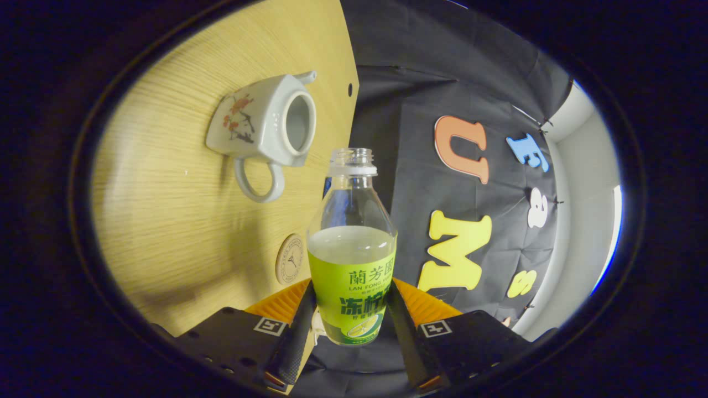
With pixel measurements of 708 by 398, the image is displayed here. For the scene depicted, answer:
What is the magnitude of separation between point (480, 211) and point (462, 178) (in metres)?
0.199

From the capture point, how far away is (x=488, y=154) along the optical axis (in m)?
0.569

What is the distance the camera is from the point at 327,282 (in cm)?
11.0

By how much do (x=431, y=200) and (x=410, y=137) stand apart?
0.956 feet

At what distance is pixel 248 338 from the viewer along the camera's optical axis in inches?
2.06

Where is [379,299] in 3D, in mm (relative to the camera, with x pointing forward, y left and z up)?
(119, -21, -69)

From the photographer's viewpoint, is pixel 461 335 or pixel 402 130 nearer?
pixel 461 335

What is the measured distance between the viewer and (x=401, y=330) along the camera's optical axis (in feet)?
0.282

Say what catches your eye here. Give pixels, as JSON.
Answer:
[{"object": "wooden table", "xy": [166, 221]}, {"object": "water bottle", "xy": [352, 260]}, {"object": "white teapot", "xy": [265, 121]}, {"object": "round coaster", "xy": [289, 258]}]

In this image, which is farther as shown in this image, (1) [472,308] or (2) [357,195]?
(1) [472,308]

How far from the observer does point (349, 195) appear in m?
0.113

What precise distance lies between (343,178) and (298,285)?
9.6 centimetres

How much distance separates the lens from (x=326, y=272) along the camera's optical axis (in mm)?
107

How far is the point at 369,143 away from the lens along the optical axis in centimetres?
63.7

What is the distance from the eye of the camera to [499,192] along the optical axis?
2.007 ft

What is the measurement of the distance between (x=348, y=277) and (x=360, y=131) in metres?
0.660

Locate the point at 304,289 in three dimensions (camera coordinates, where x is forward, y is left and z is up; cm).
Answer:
(12.3, 3.5, -6.3)
